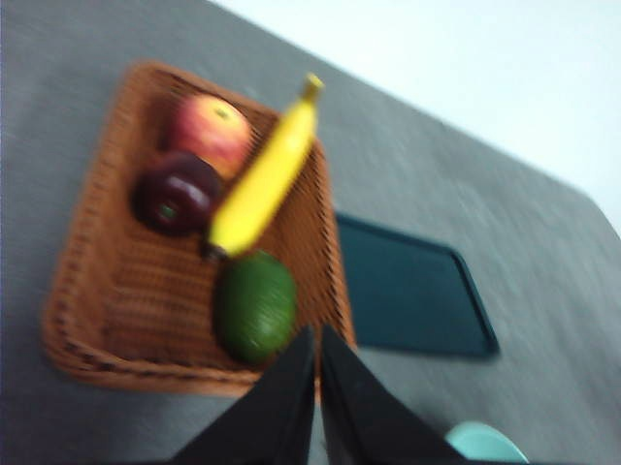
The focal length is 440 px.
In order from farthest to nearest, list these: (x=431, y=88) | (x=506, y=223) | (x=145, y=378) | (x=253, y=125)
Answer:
(x=431, y=88) > (x=506, y=223) > (x=253, y=125) > (x=145, y=378)

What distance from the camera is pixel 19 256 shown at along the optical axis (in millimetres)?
292

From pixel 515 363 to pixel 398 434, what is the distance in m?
0.518

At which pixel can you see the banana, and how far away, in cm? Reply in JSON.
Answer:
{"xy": [264, 173], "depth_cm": 38.7}

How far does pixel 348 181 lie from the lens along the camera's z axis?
0.558 meters

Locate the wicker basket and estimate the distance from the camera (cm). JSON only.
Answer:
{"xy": [108, 292], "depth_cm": 29.5}

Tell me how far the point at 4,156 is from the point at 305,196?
0.784 ft

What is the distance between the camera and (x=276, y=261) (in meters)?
0.335

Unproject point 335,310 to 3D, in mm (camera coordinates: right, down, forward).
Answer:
(13, 59, 336)

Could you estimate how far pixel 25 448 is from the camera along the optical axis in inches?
9.28

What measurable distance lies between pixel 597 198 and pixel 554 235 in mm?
398

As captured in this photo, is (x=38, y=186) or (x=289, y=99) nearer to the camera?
(x=38, y=186)

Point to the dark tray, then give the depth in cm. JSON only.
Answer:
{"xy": [412, 301], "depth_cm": 48.8}

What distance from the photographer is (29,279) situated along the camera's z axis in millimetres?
287

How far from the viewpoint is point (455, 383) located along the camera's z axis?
0.449 meters

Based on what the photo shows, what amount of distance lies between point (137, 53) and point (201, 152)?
207 mm

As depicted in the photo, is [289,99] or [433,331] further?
[289,99]

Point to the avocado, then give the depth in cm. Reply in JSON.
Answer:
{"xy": [254, 306], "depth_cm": 29.9}

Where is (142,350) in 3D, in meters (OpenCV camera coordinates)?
(-0.115, 0.077, 0.291)

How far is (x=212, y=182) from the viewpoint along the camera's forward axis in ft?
1.096

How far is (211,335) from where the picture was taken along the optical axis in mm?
324
